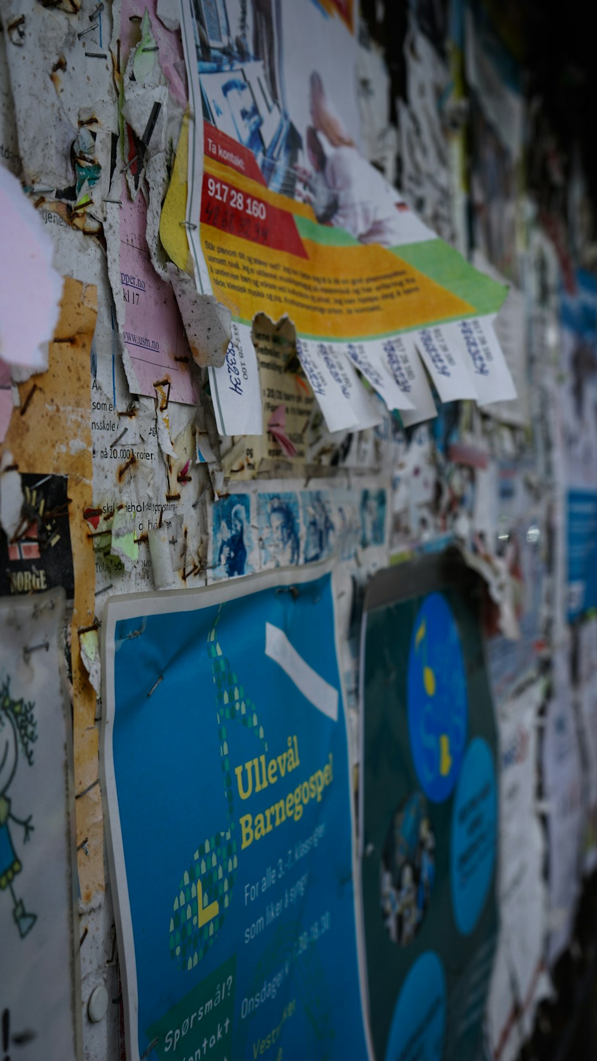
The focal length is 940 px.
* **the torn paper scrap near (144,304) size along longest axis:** 5 inches
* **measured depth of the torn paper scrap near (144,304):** 19 inches
